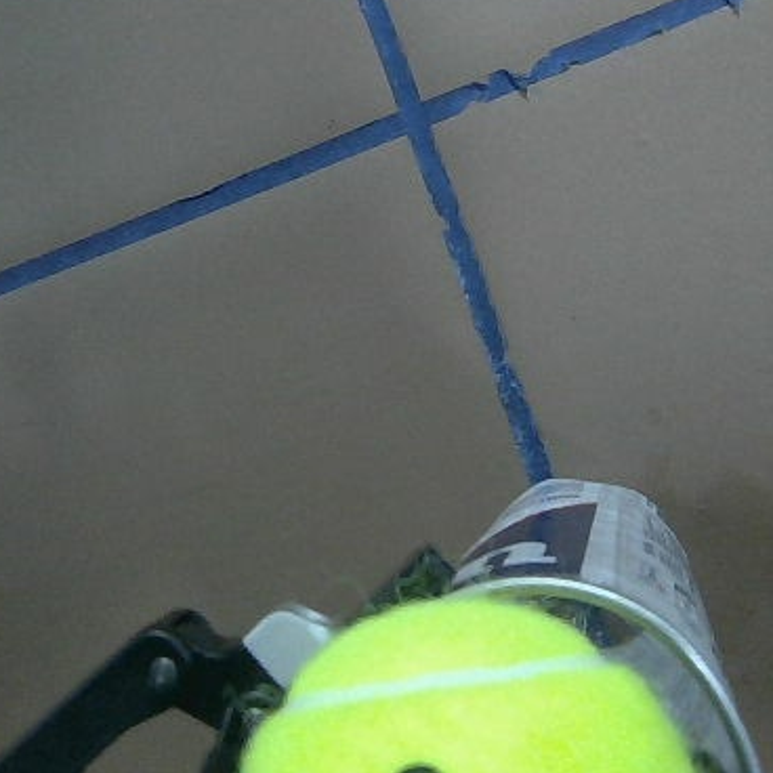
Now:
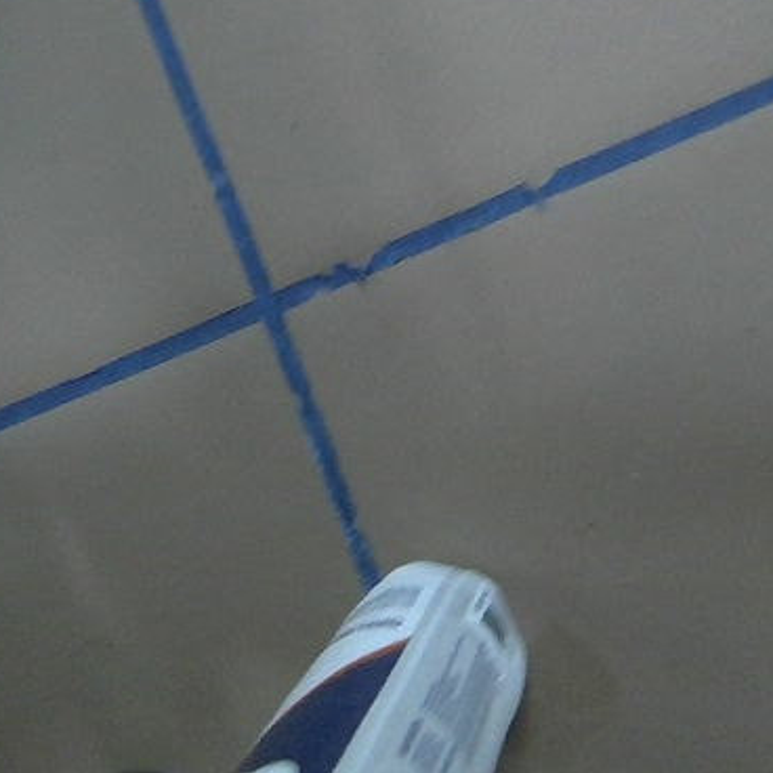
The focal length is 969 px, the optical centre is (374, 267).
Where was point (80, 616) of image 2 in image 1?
[186, 459]
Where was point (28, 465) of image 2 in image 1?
[133, 293]
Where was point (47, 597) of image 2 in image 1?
[149, 438]
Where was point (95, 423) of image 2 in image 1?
[211, 247]
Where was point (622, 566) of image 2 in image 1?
out of view
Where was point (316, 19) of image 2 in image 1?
out of view
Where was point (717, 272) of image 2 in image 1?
out of view
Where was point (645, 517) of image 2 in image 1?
out of view
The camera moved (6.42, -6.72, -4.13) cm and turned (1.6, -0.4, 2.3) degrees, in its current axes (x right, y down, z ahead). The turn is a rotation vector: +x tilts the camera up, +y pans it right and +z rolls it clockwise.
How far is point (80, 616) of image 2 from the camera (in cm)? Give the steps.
In image 1: (186, 459)
Lens distortion: small
Corrected for the turn = (186, 459) rotated by (-1.6, 0.4, -2.3) degrees = (200, 494)
Shift in y = 494 - 616 = -122 px
Pixels from centre = 494 - 267 = 227 px
Depth = (focal length · move down - pixels from centre · move ahead) / shift = (969 · (-6.72) - 227 · (-4.13)) / (-122) = (-6511.68 - (-937.51)) / (-122) = -5574.17 / (-122) = 45.7 cm
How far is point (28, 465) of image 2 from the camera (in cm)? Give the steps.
In image 1: (133, 293)
Lens distortion: small
Corrected for the turn = (133, 293) rotated by (-1.6, 0.4, -2.3) degrees = (142, 330)
Shift in y = 330 - 465 = -135 px
Pixels from centre = 330 - 267 = 63 px
Depth = (focal length · move down - pixels from centre · move ahead) / shift = (969 · (-6.72) - 63 · (-4.13)) / (-135) = (-6511.68 - (-260.19)) / (-135) = -6251.49 / (-135) = 46.3 cm
